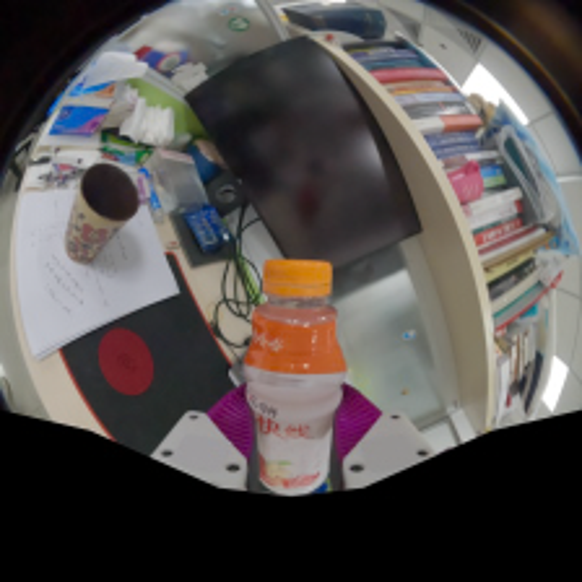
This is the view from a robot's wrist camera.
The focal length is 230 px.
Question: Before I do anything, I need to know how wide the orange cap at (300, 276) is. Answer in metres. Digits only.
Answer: 0.017

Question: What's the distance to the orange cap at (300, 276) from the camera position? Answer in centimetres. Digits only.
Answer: 10.3

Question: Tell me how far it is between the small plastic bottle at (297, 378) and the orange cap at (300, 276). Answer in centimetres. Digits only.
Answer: 4.6

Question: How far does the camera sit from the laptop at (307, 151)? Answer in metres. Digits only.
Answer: 0.389

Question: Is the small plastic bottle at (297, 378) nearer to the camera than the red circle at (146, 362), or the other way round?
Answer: small plastic bottle

